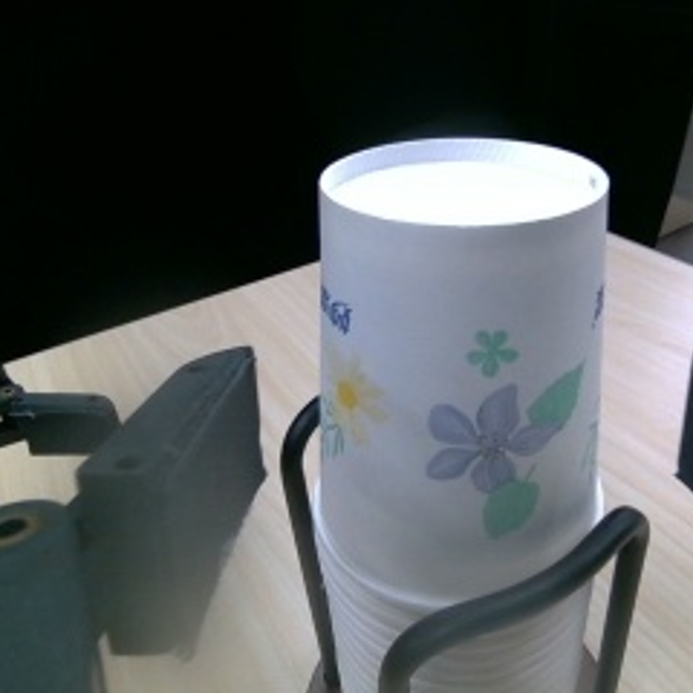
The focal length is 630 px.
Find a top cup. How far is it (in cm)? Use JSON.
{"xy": [463, 220], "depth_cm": 9.7}
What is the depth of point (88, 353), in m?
0.438
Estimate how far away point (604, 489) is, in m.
0.307
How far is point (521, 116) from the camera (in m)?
1.145
